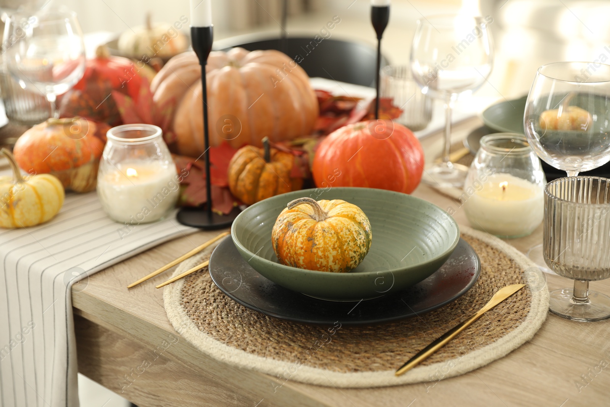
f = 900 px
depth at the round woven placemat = 849 mm
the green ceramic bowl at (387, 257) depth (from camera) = 941 mm
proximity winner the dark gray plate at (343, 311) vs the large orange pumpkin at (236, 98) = The dark gray plate
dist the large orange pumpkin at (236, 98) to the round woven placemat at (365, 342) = 478 mm
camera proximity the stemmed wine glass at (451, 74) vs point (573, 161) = Point (573, 161)
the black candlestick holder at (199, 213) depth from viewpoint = 1109 mm
